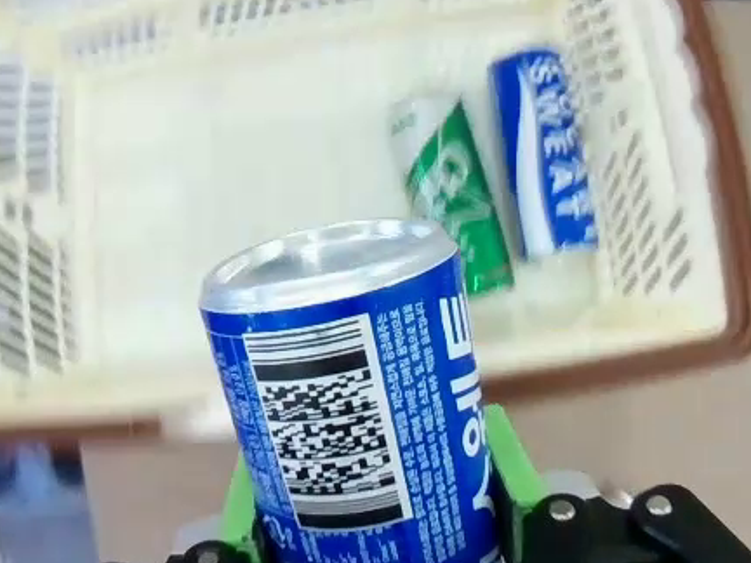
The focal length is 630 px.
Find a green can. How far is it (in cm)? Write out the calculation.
Pixel: (456, 186)
Endpoints: (419, 94), (479, 294)
Apparent size = √((479 − 419)² + (294 − 94)²) = 209 px
Actual size ≈ 13.0 cm
Distance from the camera = focal length × actual size / apparent size = 630 × 13.0 / 209 = 39.2 cm
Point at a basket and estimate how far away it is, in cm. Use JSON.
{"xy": [141, 92], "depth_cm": 45.7}
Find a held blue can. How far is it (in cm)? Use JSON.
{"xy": [336, 390], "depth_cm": 10.1}
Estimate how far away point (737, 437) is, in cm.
39.0
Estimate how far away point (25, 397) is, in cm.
34.2
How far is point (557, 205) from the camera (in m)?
0.366
